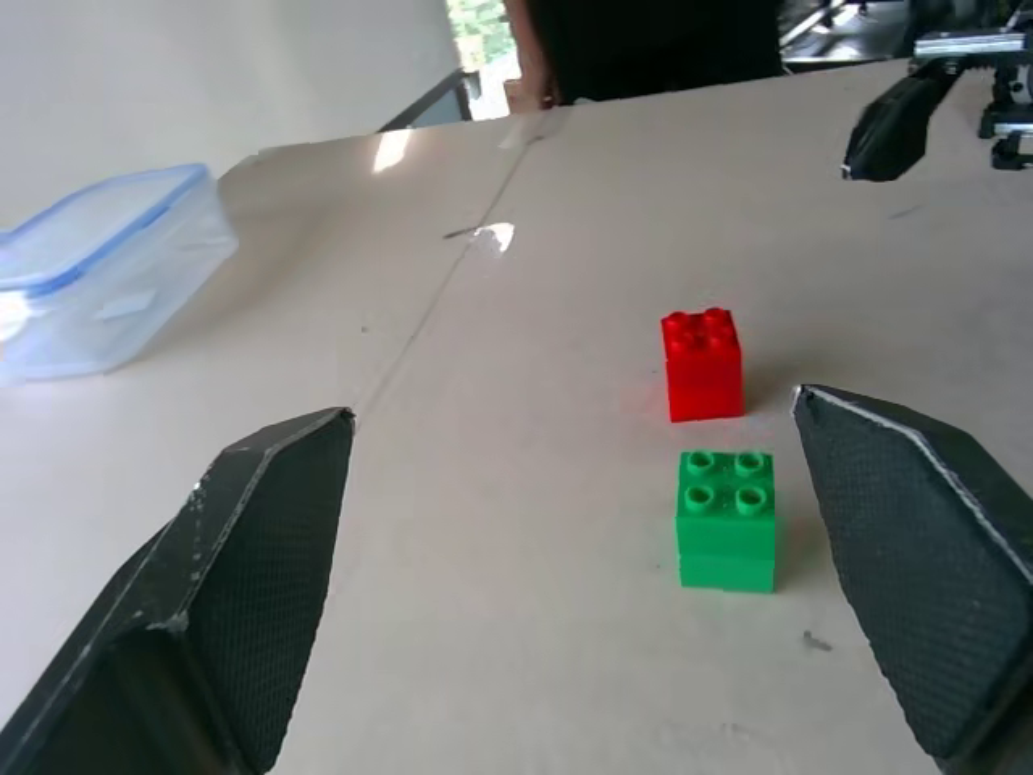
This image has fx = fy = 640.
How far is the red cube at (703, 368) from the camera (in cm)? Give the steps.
True size ≈ 4.7 cm
Opposite edges: (698, 313), (708, 417)
Apparent size = √((708 - 698)² + (417 - 313)²) = 104 px
Distance from the camera = focal length · true size / apparent size = 640 · 4.7 / 104 = 28.9 cm
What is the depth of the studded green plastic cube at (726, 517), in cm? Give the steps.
True size ≈ 4.6 cm
Opposite edges: (724, 589), (728, 455)
Apparent size = √((728 - 724)² + (589 - 455)²) = 134 px
Distance from the camera = focal length · true size / apparent size = 640 · 4.6 / 134 = 22.0 cm
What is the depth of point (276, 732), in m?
0.072
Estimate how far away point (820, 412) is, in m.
0.095
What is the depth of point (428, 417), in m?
0.335
